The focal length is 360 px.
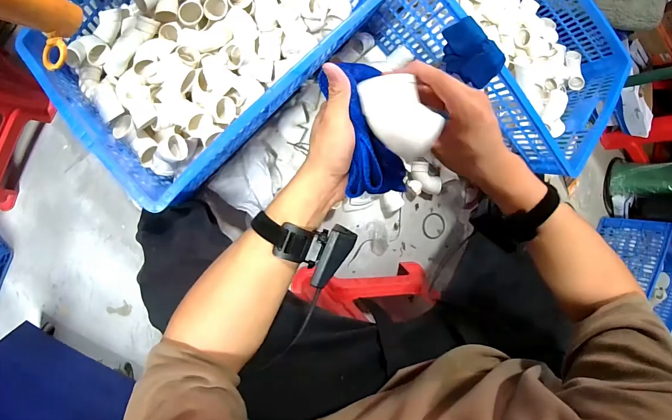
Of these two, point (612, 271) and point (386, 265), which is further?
point (386, 265)

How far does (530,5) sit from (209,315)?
1.173 metres

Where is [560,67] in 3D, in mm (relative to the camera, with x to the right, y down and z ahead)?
(731, -456, 938)

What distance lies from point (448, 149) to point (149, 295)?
410mm

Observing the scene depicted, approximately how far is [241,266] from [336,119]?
16.9 centimetres

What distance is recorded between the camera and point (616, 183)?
1.359m

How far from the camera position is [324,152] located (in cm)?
33.8

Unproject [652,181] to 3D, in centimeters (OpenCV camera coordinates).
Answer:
(151.2, -10.1, 121.9)

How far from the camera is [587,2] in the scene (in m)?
0.721

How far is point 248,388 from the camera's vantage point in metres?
0.403

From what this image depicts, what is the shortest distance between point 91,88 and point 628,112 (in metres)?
1.803

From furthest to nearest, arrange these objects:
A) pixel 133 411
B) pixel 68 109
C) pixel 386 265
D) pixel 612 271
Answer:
pixel 386 265
pixel 68 109
pixel 612 271
pixel 133 411

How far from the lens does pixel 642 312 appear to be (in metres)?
0.248

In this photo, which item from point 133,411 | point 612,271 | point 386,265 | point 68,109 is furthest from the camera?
point 386,265

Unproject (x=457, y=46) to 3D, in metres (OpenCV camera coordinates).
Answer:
(0.249, -0.333, 0.652)

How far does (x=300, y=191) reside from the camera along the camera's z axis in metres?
0.354

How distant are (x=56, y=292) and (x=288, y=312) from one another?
878mm

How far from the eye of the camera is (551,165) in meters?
0.827

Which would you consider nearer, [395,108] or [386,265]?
[395,108]

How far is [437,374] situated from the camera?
0.338 metres

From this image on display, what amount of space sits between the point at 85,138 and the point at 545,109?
3.385 ft

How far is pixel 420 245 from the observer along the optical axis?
1.122m
